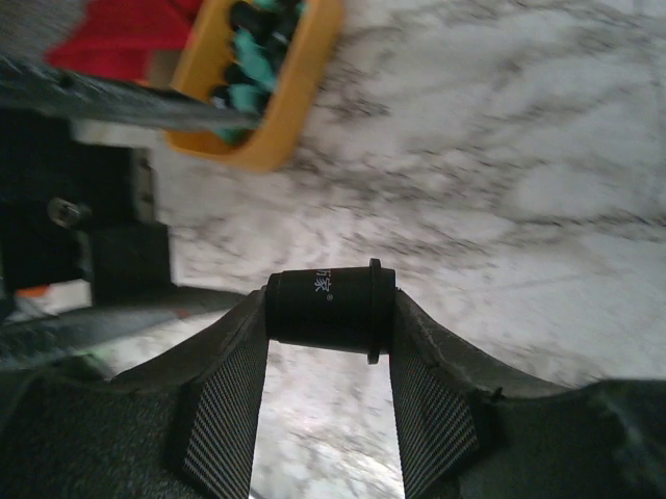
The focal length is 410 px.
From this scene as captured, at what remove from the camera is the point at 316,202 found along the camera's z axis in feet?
1.377

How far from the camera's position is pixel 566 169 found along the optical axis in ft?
1.034

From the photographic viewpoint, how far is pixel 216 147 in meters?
0.497

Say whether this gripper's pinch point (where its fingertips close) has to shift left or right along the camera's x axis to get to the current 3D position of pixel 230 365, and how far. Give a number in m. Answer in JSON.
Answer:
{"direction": "left", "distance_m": 0.018}

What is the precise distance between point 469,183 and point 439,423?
307 millimetres

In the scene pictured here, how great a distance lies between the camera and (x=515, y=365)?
0.302 metres

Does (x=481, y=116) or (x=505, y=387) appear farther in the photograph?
(x=481, y=116)

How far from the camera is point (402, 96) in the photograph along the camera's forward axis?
15.75 inches

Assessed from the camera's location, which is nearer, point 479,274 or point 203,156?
point 479,274

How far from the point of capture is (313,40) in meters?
0.411

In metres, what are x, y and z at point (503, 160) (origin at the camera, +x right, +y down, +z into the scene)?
(0.140, -0.076, 0.340)

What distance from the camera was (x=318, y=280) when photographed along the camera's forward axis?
144mm

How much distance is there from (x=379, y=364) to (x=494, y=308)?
0.349ft

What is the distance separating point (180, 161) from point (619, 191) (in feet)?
1.604

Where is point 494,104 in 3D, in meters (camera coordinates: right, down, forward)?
(0.140, -0.129, 0.356)

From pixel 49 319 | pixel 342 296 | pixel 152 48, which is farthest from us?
pixel 152 48

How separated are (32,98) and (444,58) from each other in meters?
0.344

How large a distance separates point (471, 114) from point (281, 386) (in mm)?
307

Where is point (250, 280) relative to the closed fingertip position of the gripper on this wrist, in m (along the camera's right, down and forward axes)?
(-0.085, 0.013, 0.290)

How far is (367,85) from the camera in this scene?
1.383ft

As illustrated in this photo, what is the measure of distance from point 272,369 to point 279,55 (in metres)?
0.327

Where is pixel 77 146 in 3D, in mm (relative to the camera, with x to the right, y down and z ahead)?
(-122, -50, 191)

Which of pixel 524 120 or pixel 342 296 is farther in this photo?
pixel 524 120

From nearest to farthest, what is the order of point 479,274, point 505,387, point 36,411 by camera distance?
point 36,411 < point 505,387 < point 479,274

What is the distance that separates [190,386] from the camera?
0.069 metres

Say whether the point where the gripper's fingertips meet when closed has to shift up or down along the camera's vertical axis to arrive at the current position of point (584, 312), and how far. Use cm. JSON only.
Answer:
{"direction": "down", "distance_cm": 2.5}

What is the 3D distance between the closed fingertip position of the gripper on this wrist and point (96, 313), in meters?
0.135
